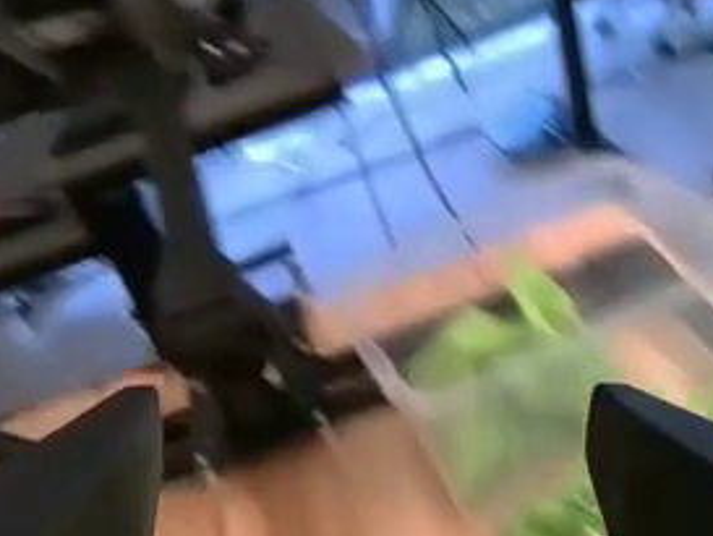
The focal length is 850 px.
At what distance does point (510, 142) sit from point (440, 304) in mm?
2229

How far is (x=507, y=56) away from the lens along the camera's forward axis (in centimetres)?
361.6

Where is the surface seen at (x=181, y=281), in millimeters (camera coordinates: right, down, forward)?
(-139, 10, 660)

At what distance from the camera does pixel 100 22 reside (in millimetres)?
399

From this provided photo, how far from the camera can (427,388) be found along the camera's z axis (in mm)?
638

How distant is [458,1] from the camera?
3.706 meters

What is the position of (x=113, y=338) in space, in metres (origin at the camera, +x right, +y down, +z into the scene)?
(-0.786, 0.227, 2.681)

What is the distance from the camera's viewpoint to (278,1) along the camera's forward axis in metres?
1.395

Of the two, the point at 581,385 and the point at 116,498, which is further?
the point at 581,385

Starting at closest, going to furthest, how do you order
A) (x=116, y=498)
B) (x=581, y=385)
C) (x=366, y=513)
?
(x=116, y=498), (x=581, y=385), (x=366, y=513)

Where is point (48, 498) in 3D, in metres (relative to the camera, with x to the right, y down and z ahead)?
(-0.027, 0.020, 0.072)

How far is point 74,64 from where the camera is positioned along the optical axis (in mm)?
402

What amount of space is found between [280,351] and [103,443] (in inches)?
26.23

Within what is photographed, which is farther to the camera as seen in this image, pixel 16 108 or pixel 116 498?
pixel 16 108

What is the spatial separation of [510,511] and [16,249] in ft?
2.597

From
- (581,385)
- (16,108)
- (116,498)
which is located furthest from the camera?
(581,385)

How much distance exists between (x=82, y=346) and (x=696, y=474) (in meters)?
2.786

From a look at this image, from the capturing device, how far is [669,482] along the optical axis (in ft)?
0.288

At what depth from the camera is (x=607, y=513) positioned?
0.102 meters

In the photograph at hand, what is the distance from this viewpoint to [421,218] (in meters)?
2.759

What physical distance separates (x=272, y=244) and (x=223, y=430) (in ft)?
7.157

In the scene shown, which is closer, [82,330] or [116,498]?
[116,498]

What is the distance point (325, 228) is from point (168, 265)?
87.33 inches
